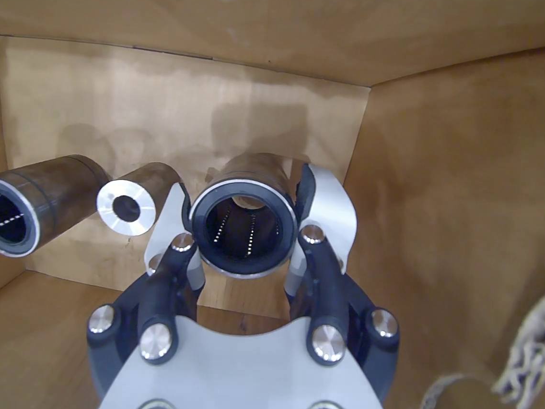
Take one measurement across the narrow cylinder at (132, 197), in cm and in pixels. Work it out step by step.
True size ≈ 5.4 cm
Opposite edges: (112, 230), (154, 162)
Size in the image = √((154 - 112)² + (230 - 162)²) = 80 px
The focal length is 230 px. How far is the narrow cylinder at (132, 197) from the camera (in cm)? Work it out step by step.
Distance from the camera = focal length · true size / size in the image = 230 · 5.4 / 80 = 15.5 cm
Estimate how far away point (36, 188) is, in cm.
12.7
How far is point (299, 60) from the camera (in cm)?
12.5
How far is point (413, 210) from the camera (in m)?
0.099
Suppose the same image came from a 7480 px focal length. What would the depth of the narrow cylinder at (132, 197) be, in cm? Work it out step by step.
Distance from the camera = focal length · true size / size in the image = 7480 · 5.4 / 80 = 504.9 cm
